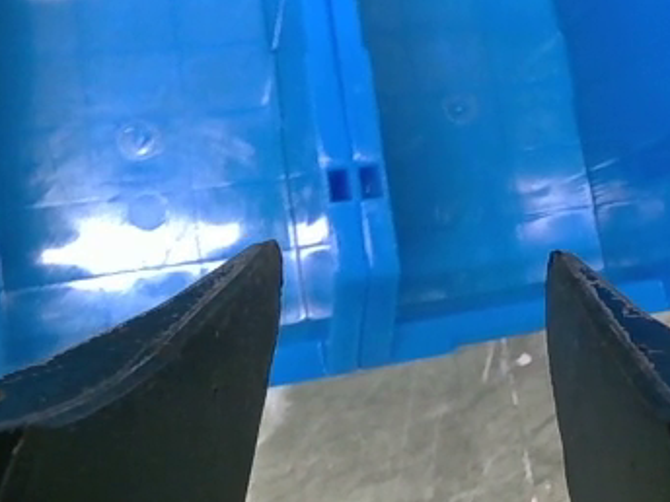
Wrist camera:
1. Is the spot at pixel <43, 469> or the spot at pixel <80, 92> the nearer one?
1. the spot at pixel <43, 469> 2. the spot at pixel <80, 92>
1. the spot at pixel <43, 469>
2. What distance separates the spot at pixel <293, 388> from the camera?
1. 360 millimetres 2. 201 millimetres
1. 360 millimetres
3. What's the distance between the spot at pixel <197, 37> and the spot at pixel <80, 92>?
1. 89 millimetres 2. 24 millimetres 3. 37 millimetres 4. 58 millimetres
4. 58 millimetres
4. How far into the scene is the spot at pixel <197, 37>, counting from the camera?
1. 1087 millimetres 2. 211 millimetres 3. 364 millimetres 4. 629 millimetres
3. 364 millimetres
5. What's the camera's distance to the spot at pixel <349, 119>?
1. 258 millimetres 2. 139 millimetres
1. 258 millimetres
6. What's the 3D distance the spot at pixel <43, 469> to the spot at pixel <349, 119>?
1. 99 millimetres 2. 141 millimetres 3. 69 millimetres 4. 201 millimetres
4. 201 millimetres
